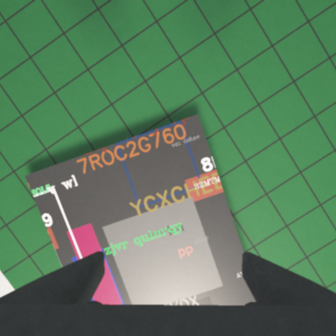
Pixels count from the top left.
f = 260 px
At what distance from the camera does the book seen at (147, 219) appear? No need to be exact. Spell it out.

twenty-two centimetres

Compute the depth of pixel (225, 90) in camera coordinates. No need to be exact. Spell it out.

twenty-one centimetres

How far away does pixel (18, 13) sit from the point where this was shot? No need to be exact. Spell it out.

twenty-one centimetres

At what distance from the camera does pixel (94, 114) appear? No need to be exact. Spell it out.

twenty-two centimetres

